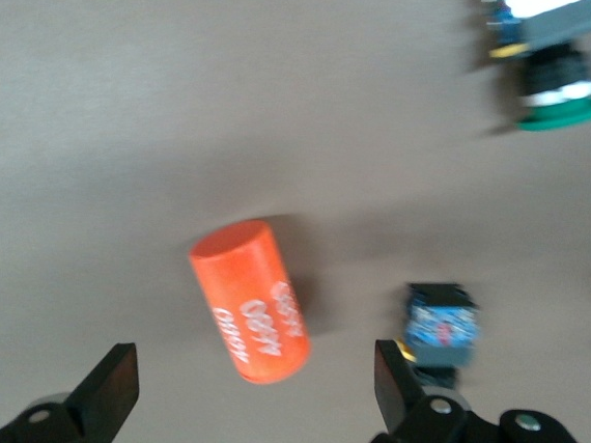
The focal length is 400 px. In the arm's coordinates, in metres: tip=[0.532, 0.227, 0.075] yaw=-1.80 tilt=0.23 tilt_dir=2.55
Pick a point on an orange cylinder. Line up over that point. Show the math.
Orange cylinder: pixel (250, 301)
Spot straight below the gripper: (272, 287)
Offset right in the image ~ -0.011 m
Offset up in the image ~ -0.006 m
Image right, in the arm's axes = (cos(yaw), sin(yaw)) = (cos(-1.80), sin(-1.80)) = (-0.227, -0.974)
Image up, in the arm's axes = (-sin(yaw), cos(yaw)) = (0.974, -0.227)
Move = offset right * image right + offset up * image up = -0.011 * (-0.227, -0.974) + (-0.006) * (0.974, -0.227) = (-0.003, 0.012) m
Target = tip + move = (0.532, 0.227) + (-0.003, 0.012) = (0.529, 0.239) m
Length of the move = sqrt((-0.003)**2 + 0.012**2) = 0.012 m
Lined up before moving (within 0.02 m)? 0.012 < 0.02, so yes
